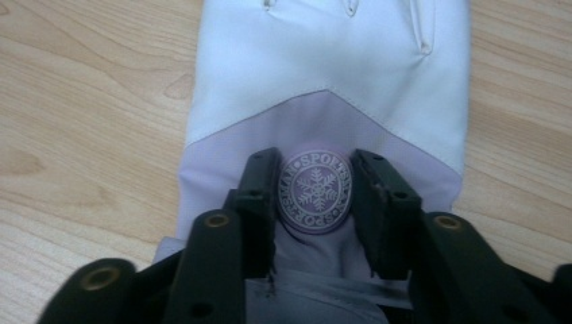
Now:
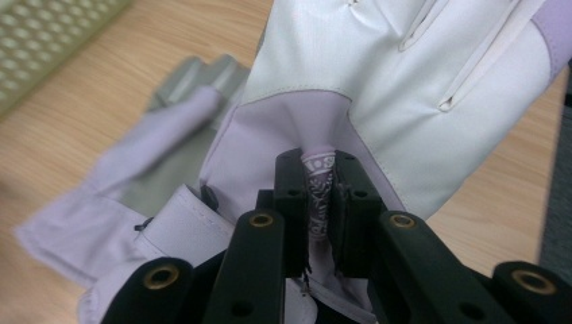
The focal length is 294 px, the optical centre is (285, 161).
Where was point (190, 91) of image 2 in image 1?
out of view
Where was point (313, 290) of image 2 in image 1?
moved
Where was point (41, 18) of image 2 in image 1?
out of view
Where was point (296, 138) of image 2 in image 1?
moved
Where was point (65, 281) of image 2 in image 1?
out of view
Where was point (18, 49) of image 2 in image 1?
out of view
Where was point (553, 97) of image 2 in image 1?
out of view
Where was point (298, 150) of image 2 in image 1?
moved
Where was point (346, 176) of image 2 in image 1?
on the gripper
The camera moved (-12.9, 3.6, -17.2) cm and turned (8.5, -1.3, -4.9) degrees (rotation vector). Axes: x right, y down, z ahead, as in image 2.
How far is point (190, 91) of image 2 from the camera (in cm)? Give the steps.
In image 1: out of view, so can't triangulate
Depth ≈ 29.9 cm
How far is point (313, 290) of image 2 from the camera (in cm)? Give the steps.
In image 1: it moved, so can't triangulate
Depth ≈ 8.3 cm
